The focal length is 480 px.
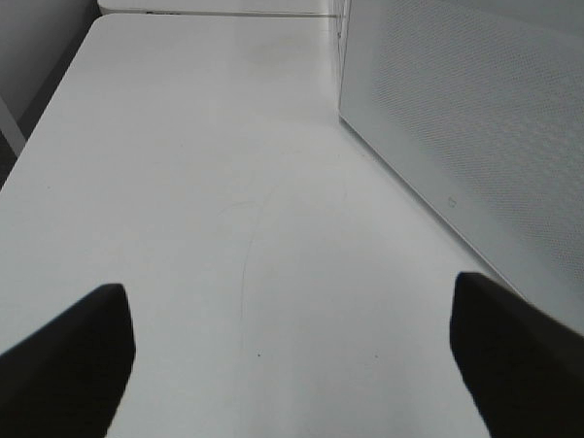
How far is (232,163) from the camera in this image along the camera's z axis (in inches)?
20.13

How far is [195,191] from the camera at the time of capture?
1.594 ft

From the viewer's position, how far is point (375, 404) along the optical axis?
13.96 inches

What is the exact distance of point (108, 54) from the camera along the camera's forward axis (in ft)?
2.104

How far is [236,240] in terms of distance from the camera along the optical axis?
447 mm

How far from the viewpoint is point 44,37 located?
64.2 centimetres

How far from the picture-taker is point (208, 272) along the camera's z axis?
42.5 cm

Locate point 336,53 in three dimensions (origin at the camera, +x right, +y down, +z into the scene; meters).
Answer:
(0.061, -0.224, 0.645)

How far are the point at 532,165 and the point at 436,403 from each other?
18.5 centimetres

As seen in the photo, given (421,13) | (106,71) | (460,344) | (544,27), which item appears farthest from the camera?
(106,71)

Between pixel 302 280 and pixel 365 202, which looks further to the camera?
pixel 365 202

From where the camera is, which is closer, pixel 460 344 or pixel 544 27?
pixel 460 344

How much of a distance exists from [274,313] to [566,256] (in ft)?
0.734

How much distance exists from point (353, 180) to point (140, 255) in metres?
0.222

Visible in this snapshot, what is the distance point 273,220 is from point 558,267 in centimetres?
24.1

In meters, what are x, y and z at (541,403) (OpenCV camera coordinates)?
(0.043, 0.032, 0.085)

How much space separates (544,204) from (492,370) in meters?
0.285

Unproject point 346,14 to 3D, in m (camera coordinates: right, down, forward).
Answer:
(0.054, -0.205, 0.475)

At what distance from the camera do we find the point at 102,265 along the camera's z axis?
429 millimetres

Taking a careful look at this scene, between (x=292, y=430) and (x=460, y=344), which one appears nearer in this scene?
(x=460, y=344)

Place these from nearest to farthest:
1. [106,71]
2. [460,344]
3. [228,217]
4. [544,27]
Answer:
[460,344]
[544,27]
[228,217]
[106,71]

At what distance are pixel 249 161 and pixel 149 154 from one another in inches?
4.30

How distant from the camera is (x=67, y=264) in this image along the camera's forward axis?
1.409ft
